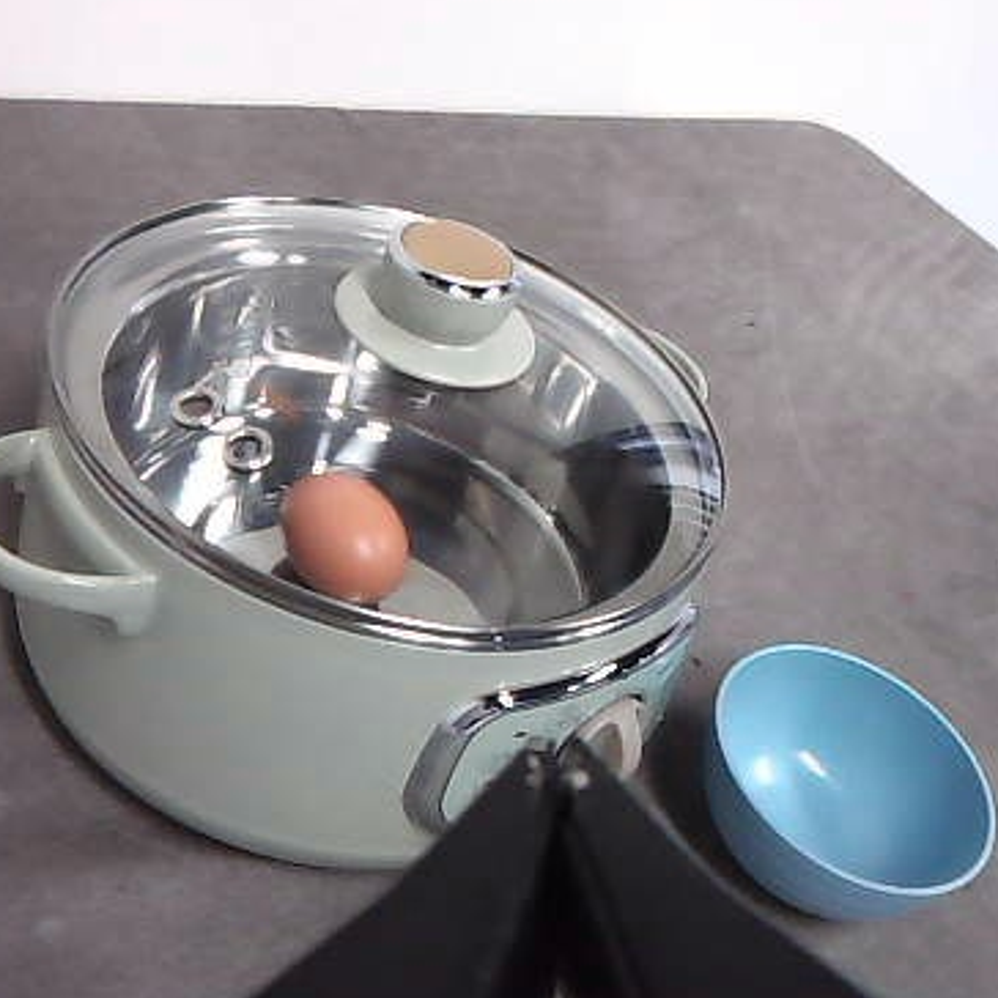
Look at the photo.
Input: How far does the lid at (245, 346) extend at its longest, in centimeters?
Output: 24.3 centimeters
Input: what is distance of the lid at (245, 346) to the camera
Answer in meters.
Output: 0.464 meters
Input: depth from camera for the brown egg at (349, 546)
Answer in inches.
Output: 18.2 inches
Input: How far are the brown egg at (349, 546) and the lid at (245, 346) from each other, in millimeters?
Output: 84 millimeters
